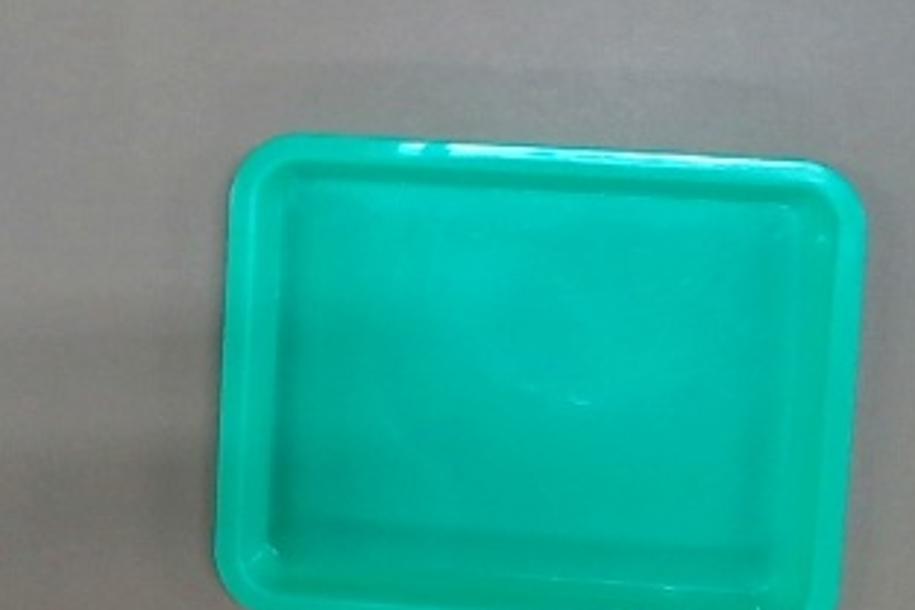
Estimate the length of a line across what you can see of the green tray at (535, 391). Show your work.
True size ≈ 33.4 cm
Opposite edges: (223, 372), (853, 412)
Size in pixels = √((853 - 223)² + (412 - 372)²) = 631 px
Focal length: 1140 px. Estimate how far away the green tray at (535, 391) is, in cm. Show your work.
Distance from the camera = focal length × true size / size in pixels = 1140 × 33.4 / 631 = 60.3 cm
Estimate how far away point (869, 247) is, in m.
0.608
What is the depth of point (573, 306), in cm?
62.2
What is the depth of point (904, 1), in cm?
60.0
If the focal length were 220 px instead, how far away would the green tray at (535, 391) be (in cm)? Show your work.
Distance from the camera = focal length × true size / size in pixels = 220 × 33.4 / 631 = 11.6 cm
